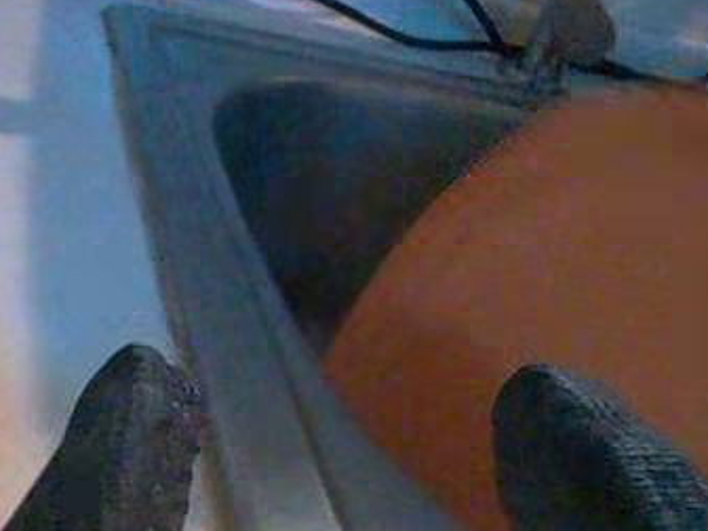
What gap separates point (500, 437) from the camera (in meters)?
0.10

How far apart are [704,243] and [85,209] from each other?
0.21m

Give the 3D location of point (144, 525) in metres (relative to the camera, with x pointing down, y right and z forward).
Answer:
(0.022, -0.018, 0.070)

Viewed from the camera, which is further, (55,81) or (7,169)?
(55,81)

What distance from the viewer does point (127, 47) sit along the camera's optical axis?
371 mm

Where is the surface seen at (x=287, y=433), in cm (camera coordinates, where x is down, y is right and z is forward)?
(4.1, -1.6, 19.9)

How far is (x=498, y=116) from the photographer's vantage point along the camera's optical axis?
0.46 metres

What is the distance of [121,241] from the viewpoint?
0.840 ft

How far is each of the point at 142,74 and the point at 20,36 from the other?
0.06 meters

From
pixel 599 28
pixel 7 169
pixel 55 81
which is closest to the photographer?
pixel 7 169

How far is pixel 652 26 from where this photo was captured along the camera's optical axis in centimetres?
58.8

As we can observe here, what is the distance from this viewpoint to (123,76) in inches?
13.78

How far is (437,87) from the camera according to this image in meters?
0.45

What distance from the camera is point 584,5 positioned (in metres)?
0.47

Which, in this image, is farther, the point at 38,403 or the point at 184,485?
the point at 38,403

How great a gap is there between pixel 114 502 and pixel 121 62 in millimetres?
319

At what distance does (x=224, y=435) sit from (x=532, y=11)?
0.42 meters

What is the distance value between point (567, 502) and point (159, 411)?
4.1cm

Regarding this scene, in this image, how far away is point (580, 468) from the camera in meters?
0.08

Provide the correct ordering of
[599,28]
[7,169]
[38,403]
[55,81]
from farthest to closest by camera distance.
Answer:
1. [599,28]
2. [55,81]
3. [7,169]
4. [38,403]

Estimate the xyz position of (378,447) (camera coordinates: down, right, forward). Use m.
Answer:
(0.046, 0.006, 0.211)

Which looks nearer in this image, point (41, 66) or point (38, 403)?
point (38, 403)

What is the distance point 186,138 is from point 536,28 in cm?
26.1
